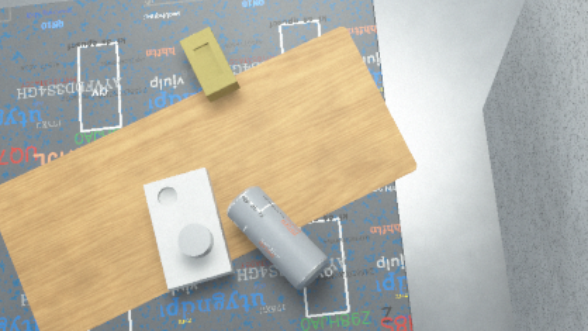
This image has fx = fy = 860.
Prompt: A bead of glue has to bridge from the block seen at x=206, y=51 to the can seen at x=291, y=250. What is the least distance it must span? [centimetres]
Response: 13

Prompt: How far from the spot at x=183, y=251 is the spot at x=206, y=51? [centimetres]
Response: 26

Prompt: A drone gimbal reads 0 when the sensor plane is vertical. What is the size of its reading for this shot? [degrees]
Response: 76

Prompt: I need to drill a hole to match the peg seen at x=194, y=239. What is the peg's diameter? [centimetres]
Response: 4

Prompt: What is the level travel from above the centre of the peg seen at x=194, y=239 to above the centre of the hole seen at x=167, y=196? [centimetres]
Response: 7

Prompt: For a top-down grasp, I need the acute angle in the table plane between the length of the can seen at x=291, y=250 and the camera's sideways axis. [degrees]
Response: 47

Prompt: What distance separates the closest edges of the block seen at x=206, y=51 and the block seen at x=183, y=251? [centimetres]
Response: 9

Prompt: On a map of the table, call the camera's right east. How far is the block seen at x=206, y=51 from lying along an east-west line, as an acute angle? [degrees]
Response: 64

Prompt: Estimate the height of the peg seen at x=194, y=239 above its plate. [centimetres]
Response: 2

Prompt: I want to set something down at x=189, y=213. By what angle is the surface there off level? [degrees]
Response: 0

